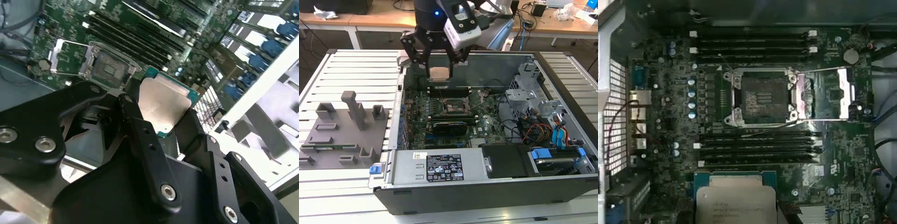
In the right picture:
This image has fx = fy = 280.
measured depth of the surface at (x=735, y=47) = 0.36 meters.
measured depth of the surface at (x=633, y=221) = 0.25 meters.
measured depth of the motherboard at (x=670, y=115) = 0.35 meters.
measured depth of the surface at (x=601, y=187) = 0.19 meters.
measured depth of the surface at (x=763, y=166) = 0.36 meters.
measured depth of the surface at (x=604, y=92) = 0.20 meters.
